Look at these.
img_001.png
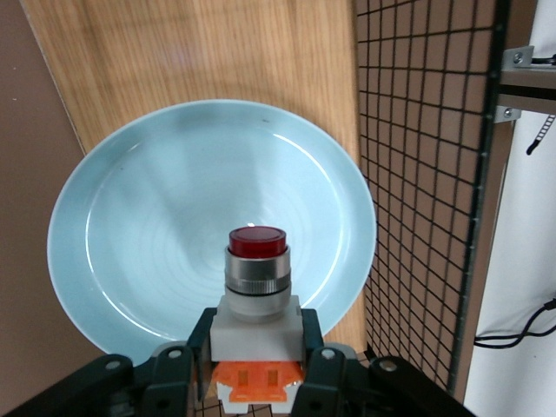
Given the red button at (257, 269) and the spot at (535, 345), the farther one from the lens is the spot at (535, 345).
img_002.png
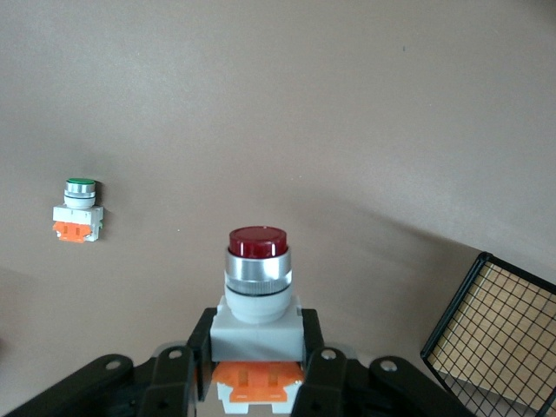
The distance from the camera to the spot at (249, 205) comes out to 38 centimetres.
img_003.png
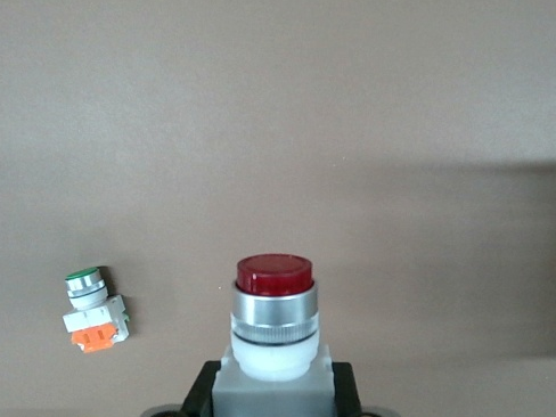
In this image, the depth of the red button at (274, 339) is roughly 13 centimetres.
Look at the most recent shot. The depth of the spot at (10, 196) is 37 centimetres.
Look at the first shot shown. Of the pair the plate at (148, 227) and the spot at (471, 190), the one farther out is the plate at (148, 227).
